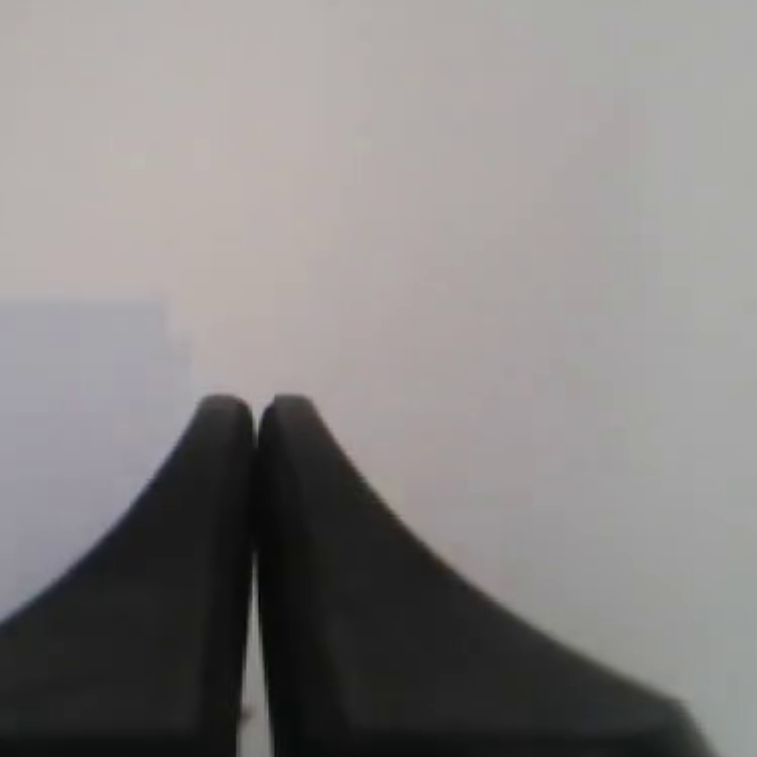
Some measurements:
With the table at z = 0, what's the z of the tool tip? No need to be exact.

125 mm.

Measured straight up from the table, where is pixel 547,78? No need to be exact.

0 mm.

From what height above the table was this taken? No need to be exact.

234 mm.

